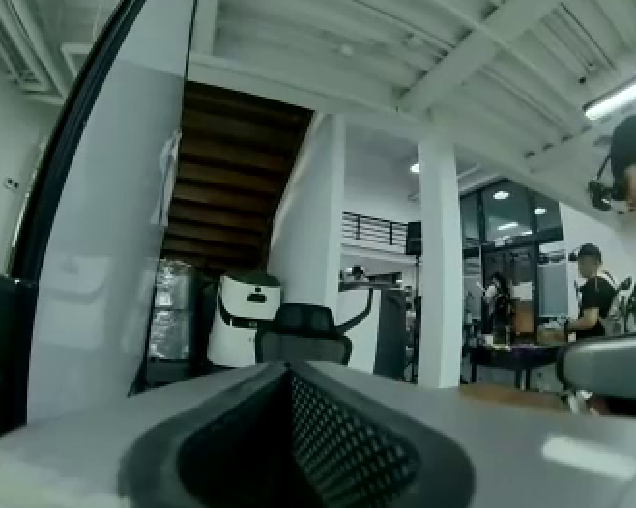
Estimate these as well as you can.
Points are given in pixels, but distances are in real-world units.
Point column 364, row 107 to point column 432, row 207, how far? I'd say 95.6 cm.
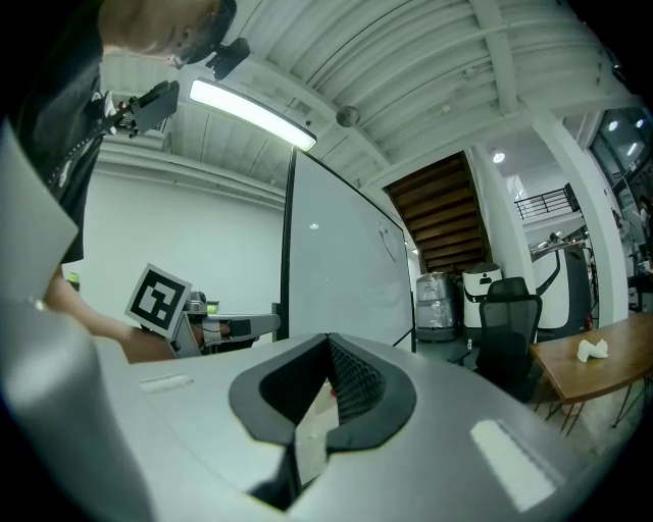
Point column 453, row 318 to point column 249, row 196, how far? I'd say 346.1 cm.
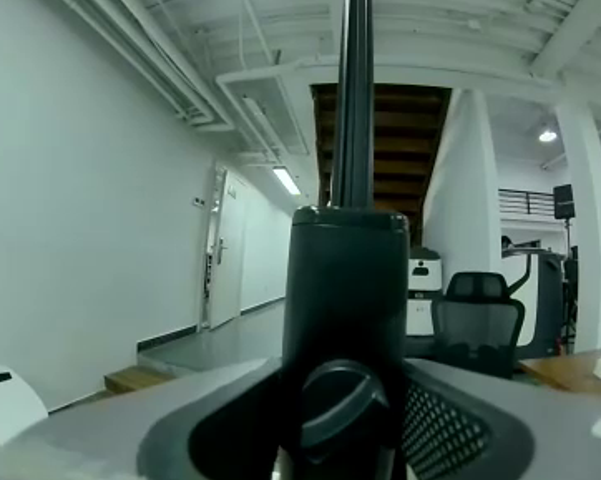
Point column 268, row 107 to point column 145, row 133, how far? I'd say 118.9 cm.
